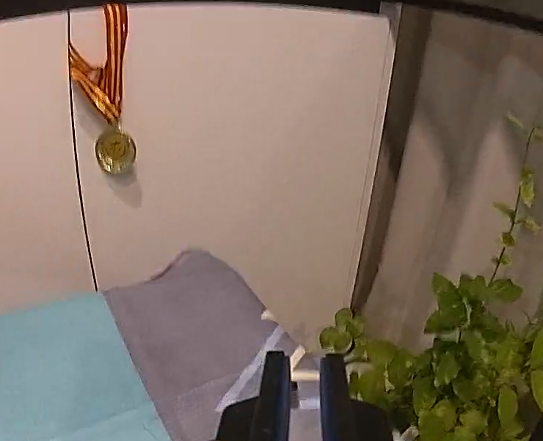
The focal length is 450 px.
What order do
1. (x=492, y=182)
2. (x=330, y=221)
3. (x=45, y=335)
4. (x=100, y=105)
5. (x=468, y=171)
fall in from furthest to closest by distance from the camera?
(x=330, y=221) > (x=468, y=171) > (x=492, y=182) > (x=100, y=105) > (x=45, y=335)

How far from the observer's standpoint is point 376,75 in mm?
750

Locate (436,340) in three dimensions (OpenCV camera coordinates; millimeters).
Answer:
(213, 154, 541)

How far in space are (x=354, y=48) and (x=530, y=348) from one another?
55.9cm

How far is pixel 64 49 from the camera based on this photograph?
0.515 meters

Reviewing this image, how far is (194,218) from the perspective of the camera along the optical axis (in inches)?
28.52

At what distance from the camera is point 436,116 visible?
2.622 feet

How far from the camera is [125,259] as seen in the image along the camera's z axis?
0.698 metres

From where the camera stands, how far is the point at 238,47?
2.045 feet

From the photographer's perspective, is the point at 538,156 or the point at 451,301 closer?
the point at 451,301

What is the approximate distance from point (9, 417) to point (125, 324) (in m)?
0.163

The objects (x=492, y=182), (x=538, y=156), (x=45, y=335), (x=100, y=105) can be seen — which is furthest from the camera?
(x=492, y=182)

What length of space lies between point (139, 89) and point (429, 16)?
530mm

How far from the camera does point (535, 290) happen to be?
2.067ft

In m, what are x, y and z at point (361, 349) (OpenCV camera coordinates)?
(0.138, 0.200, 0.668)

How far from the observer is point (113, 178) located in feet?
2.067

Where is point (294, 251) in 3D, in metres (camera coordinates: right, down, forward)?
(0.044, 0.059, 0.851)

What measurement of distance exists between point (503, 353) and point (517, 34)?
0.492 meters

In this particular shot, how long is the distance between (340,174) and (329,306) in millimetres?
313

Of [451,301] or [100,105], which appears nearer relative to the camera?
[451,301]

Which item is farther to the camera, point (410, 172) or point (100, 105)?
point (410, 172)

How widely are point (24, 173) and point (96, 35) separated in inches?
8.33

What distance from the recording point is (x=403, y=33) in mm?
732
